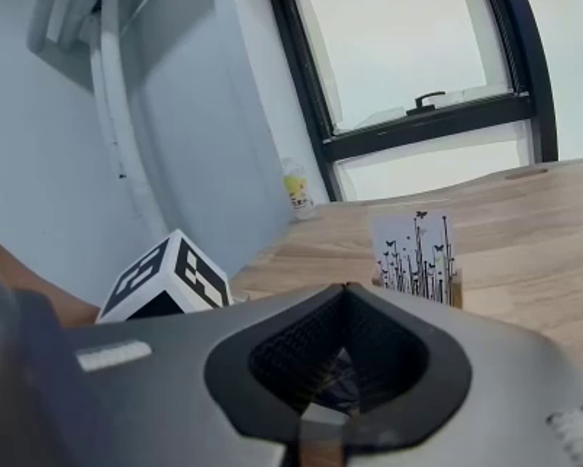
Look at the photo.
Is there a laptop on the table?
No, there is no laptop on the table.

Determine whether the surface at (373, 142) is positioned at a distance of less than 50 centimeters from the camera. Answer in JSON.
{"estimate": false}

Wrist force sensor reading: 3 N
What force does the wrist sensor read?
3 N.

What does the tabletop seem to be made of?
Light-coloured wood.

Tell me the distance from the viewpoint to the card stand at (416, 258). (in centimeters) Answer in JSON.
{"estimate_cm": 22.1}

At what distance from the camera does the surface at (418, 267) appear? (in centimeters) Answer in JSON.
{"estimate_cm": 22.3}

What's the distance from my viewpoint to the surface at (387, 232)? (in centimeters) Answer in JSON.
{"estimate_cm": 23.4}

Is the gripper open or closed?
The gripper looks closed, with its fingers meeting at the tip.

